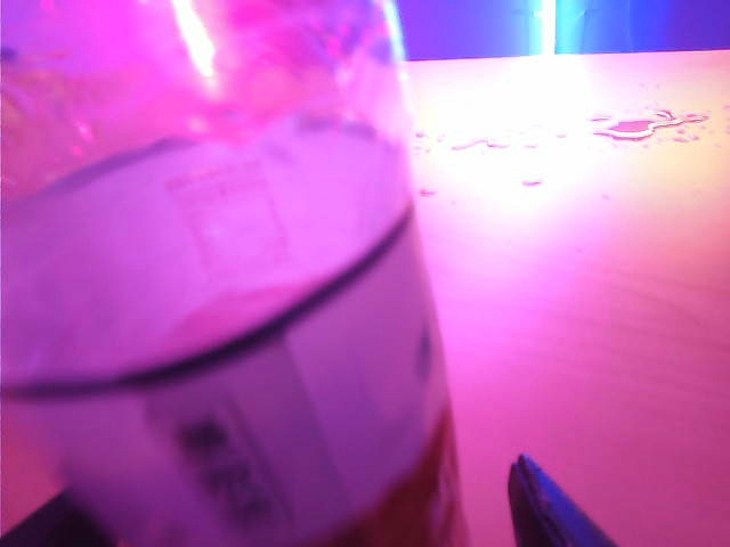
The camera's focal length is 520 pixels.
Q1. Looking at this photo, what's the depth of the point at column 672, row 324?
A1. 20.8 cm

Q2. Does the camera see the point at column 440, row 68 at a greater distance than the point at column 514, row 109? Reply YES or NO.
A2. YES

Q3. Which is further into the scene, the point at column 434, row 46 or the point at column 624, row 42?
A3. the point at column 434, row 46

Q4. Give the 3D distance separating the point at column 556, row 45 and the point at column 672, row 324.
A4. 163.7 cm

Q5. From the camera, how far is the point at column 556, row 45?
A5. 160.7 cm

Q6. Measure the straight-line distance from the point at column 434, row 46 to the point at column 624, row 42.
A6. 60.6 cm

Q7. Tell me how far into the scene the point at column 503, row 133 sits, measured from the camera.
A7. 39.6 cm

